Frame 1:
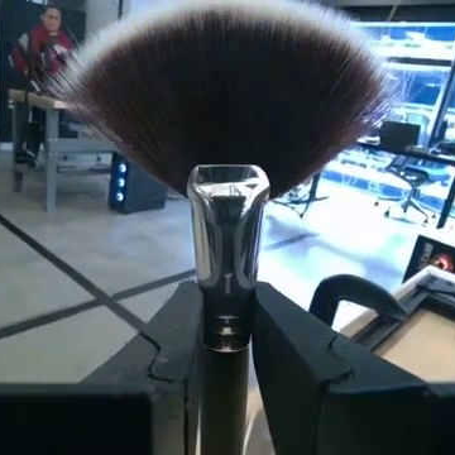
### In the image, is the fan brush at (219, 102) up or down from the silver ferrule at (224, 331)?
up

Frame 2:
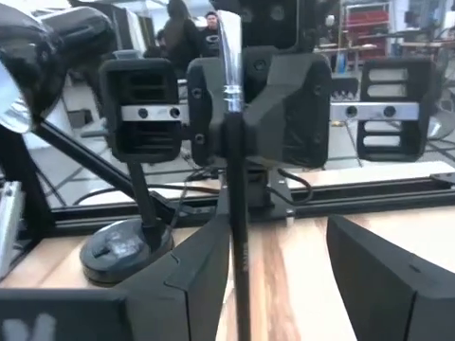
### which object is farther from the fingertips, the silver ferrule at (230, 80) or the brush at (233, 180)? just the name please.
silver ferrule

